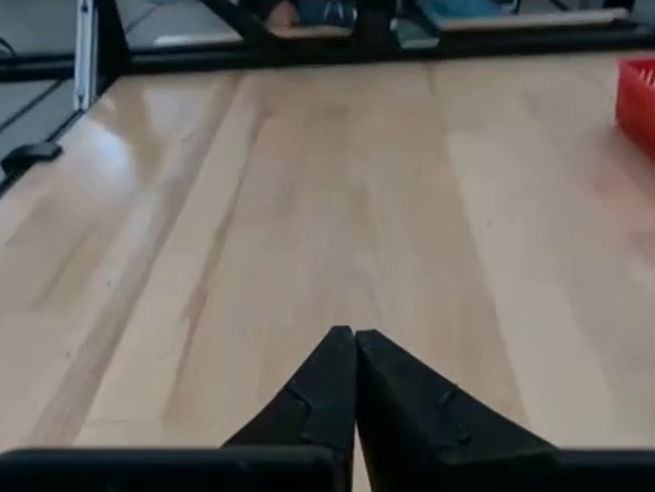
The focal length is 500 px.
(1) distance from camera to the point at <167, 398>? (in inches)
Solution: 10.9
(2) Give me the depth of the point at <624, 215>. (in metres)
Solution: 0.390
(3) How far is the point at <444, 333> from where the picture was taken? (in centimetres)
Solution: 30.5
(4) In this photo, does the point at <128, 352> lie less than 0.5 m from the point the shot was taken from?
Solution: yes
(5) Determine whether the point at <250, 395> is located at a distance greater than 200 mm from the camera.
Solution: yes
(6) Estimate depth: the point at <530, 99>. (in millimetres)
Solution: 559
